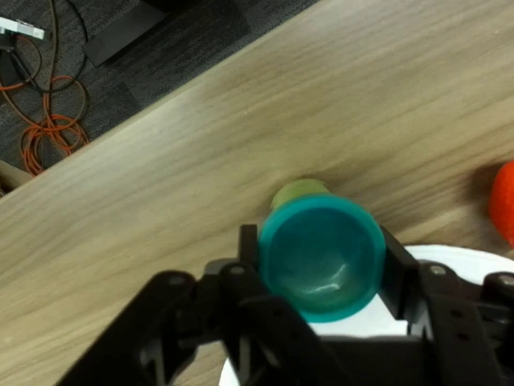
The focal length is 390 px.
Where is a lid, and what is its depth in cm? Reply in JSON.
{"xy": [323, 263], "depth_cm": 15.7}
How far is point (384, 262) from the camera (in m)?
0.146
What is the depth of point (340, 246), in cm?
15.5
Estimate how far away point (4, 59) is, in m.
1.249
